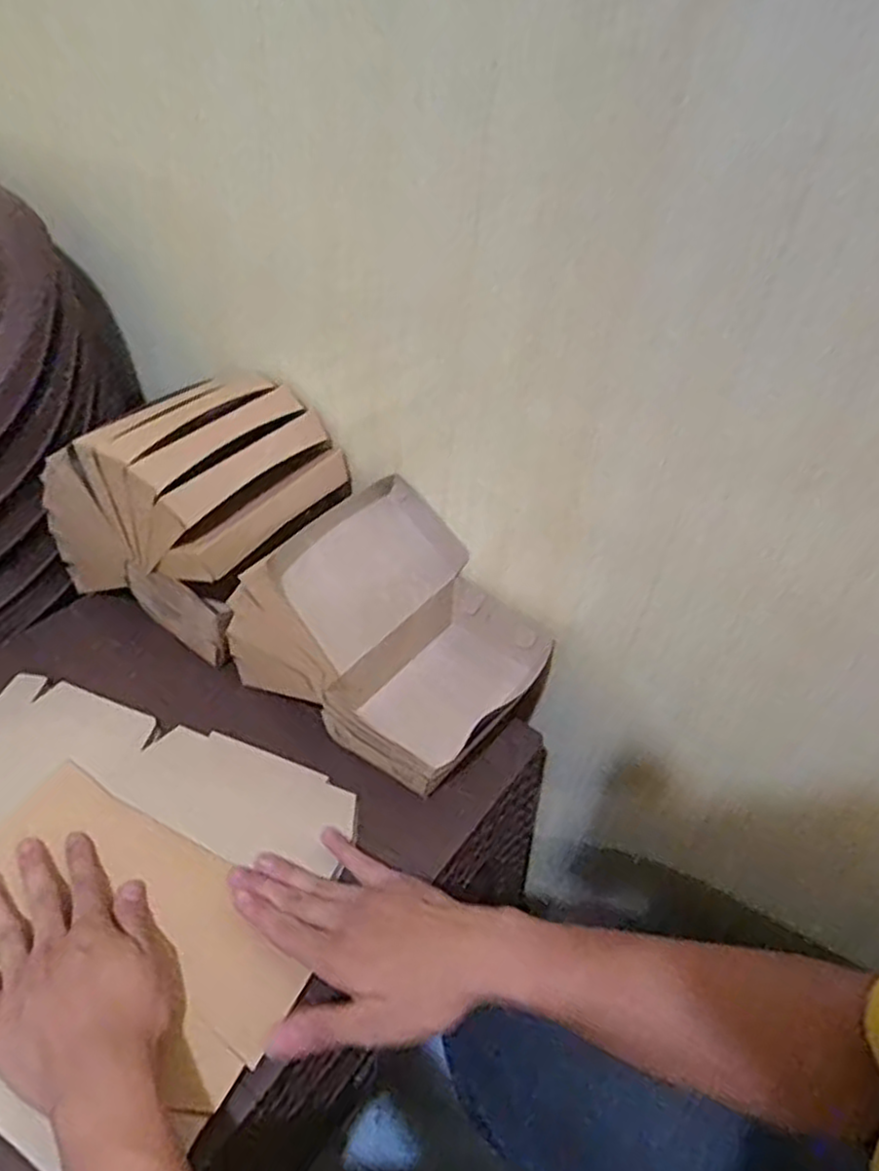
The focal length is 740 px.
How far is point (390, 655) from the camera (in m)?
0.576
